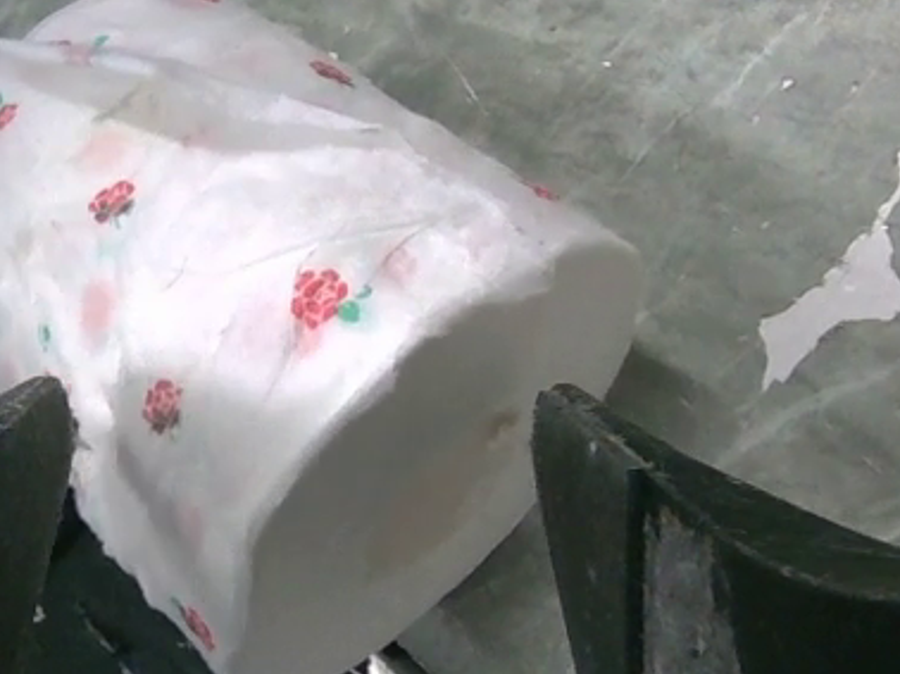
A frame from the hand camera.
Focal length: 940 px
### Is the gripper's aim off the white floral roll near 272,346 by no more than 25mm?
Yes.

